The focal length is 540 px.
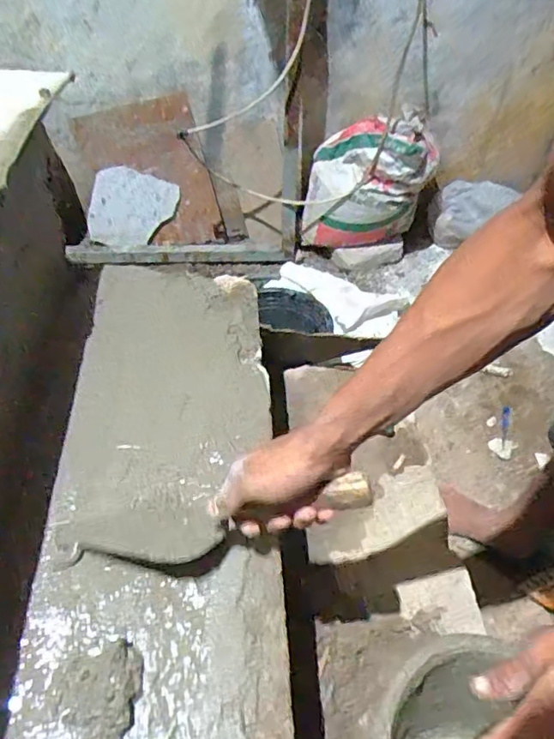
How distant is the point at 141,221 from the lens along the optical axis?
1.67 metres

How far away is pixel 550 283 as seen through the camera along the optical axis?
0.40m

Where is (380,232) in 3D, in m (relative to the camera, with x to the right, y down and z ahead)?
(0.297, -0.393, 1.562)

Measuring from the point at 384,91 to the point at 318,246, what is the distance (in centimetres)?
47.7

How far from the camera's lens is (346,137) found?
1425mm

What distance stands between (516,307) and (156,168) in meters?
1.40

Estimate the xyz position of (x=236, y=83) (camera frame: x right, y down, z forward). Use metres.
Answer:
(-0.112, -0.786, 1.495)

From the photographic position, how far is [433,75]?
1.43m

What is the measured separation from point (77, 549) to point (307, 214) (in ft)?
3.92

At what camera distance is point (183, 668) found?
48.0 centimetres

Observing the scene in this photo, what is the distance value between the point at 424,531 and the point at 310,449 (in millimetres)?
466

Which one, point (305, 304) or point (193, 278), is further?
point (305, 304)

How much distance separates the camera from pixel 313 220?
5.067 feet

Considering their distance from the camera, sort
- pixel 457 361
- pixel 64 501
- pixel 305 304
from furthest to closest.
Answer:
pixel 305 304 > pixel 64 501 > pixel 457 361

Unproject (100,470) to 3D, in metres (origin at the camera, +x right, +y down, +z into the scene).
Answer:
(-0.196, 0.112, 0.605)

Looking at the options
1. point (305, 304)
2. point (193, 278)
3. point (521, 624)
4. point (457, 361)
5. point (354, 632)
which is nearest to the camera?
point (457, 361)

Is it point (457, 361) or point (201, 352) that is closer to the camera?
point (457, 361)

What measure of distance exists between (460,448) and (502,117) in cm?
97.2

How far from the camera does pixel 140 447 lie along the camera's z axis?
2.064ft

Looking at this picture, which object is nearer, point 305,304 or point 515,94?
point 305,304

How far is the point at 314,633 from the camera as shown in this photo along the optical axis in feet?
2.34

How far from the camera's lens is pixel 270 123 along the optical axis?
1.49 m

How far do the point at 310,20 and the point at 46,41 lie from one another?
678 mm
